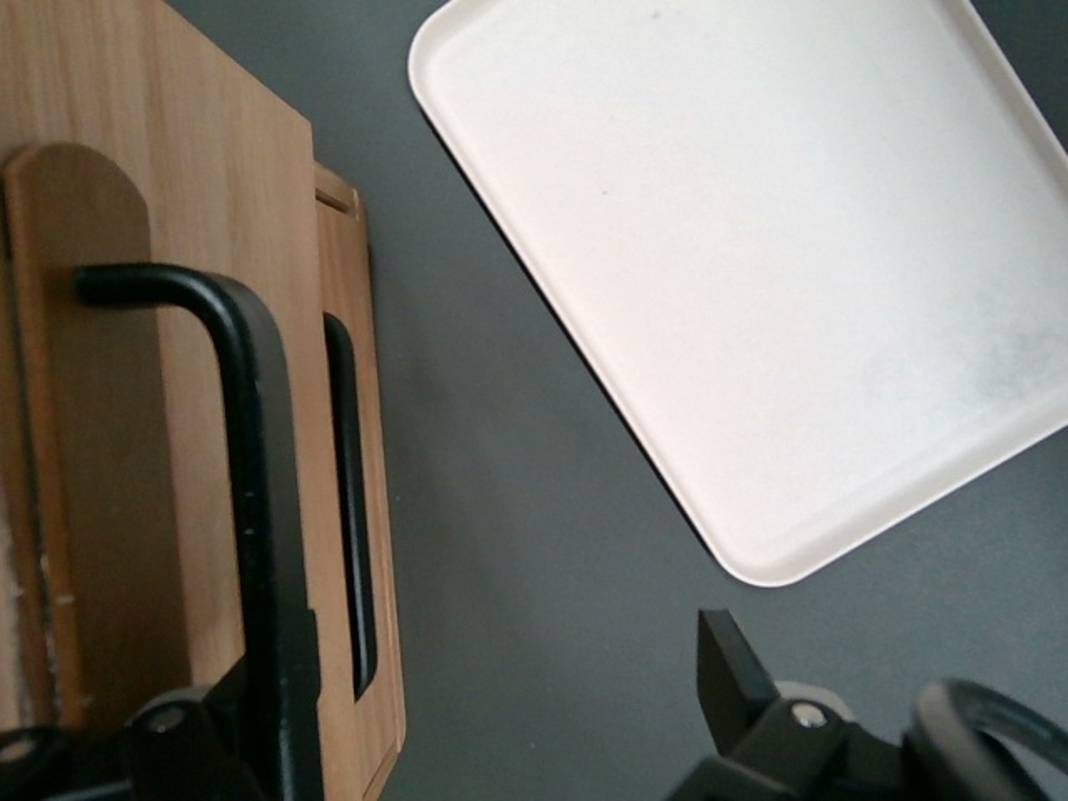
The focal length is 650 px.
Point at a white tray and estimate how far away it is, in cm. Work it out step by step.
Position in the image: (785, 209)
Endpoints: (570, 333), (1001, 55)
Size in pixels = √((1001 - 570)² + (333 - 55)²) = 513 px
Actual size ≈ 27.2 cm
Distance from the camera = focal length · actual size / size in pixels = 650 · 27.2 / 513 = 34.5 cm
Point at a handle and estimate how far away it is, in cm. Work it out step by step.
Position in the image: (339, 342)
Endpoints: (337, 320), (368, 686)
Size in pixels = √((368 - 337)² + (686 - 320)²) = 367 px
Actual size ≈ 15.1 cm
Distance from the camera = focal length · actual size / size in pixels = 650 · 15.1 / 367 = 26.7 cm
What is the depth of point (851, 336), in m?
0.360
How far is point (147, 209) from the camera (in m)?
0.143
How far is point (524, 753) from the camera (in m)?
0.402
